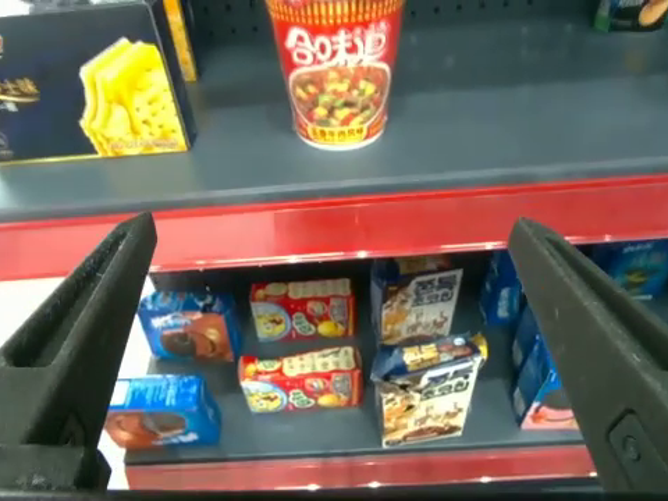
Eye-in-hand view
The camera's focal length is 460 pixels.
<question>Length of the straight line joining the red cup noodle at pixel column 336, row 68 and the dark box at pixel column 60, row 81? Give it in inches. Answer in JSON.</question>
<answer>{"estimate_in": 7.2}</answer>
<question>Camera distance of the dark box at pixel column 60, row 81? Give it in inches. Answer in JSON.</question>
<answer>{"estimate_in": 11.3}</answer>
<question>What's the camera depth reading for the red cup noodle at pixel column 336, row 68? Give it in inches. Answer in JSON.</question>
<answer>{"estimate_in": 10.9}</answer>
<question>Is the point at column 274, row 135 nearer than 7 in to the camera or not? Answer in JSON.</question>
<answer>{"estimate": false}</answer>
